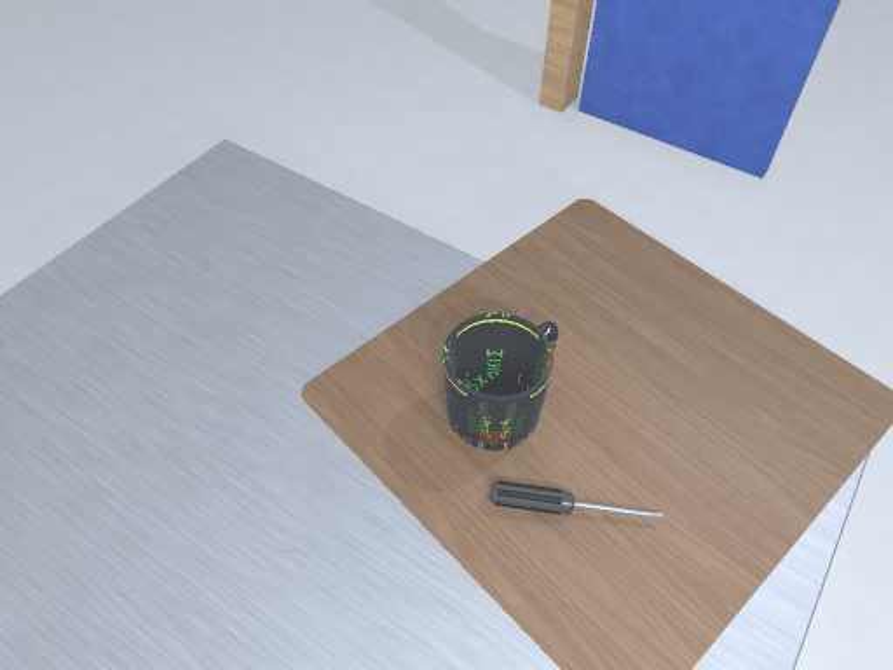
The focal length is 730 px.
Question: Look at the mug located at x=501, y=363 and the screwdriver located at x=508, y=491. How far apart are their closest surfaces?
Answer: 34 millimetres.

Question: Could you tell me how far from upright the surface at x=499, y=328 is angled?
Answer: 1 deg.

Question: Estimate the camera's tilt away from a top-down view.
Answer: 39 deg.

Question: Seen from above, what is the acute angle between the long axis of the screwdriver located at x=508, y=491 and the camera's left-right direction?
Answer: 9 deg.

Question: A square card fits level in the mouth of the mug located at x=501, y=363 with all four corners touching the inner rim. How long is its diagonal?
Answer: 82 millimetres.

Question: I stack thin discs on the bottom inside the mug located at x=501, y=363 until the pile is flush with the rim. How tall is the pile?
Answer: 79 millimetres.

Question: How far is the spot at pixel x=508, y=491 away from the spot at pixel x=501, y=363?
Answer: 128 millimetres.

